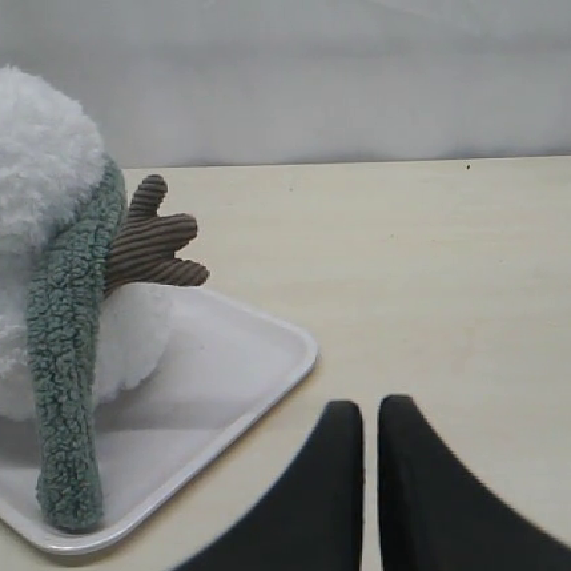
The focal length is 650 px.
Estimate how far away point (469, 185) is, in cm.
65.3
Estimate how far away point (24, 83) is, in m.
0.32
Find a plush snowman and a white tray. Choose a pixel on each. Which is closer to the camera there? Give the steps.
Plush snowman: at (44, 302), depth ≈ 30.4 cm
White tray: at (233, 360), depth ≈ 42.6 cm
Depths: 30.4 < 42.6
Closer: plush snowman
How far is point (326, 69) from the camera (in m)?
0.66
